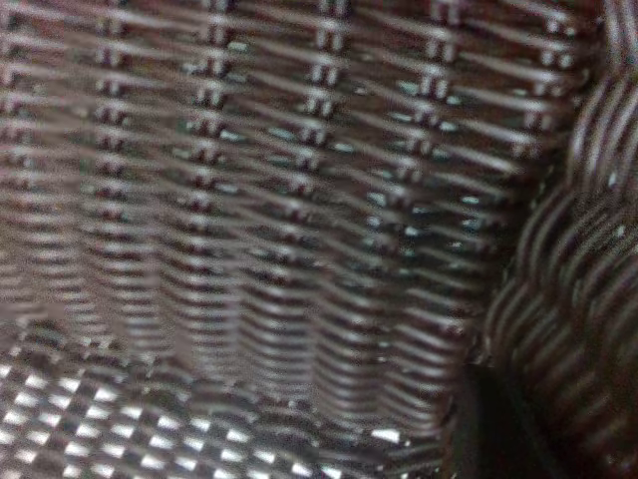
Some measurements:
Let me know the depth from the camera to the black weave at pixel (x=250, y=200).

That's 16 cm.

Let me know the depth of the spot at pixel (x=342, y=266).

That's 16 cm.

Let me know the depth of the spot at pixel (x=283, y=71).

That's 14 cm.

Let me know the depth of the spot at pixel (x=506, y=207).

That's 15 cm.

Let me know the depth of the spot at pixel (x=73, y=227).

That's 18 cm.

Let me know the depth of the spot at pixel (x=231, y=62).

That's 14 cm.

